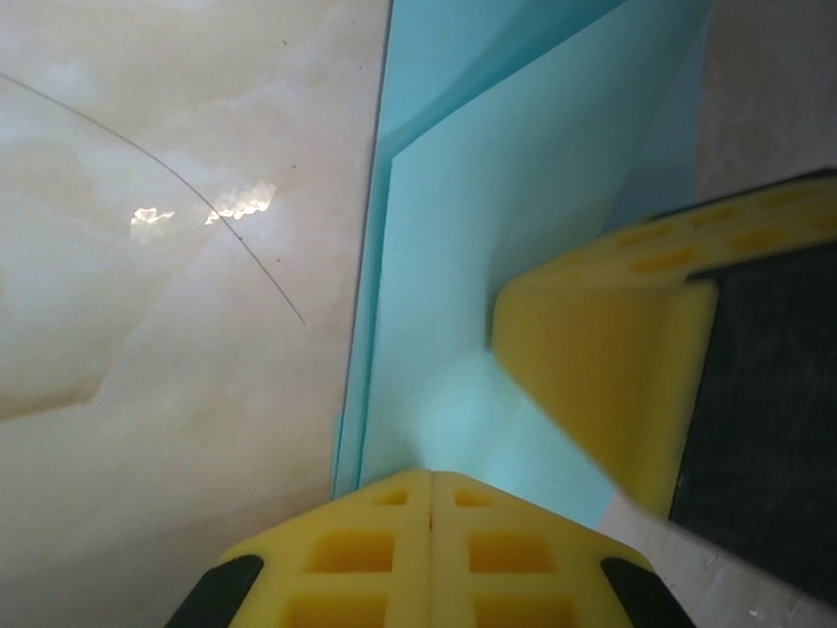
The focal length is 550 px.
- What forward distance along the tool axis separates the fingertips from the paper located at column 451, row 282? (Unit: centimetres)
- about 1.7 centimetres
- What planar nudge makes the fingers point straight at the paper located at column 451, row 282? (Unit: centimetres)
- 0.3 centimetres right / 3.3 centimetres up
